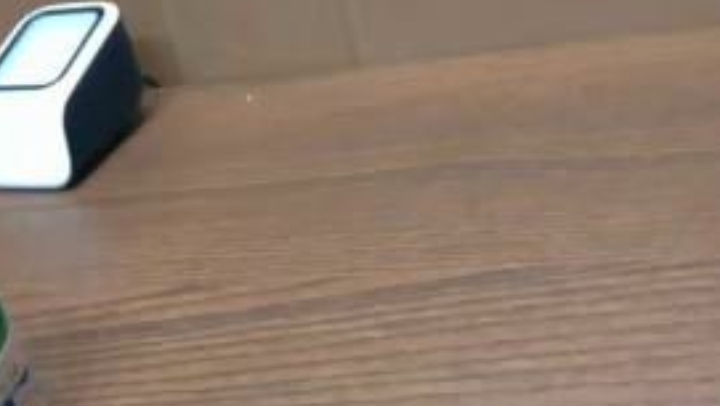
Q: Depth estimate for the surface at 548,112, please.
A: About 53.1 cm.
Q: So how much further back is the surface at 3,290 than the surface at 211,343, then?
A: About 7.6 cm.
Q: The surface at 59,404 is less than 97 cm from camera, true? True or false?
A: True.
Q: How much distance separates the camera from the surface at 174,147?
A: About 60.0 cm.
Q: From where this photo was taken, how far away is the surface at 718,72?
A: About 52.9 cm.
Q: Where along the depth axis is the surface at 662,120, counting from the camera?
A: About 49.4 cm.
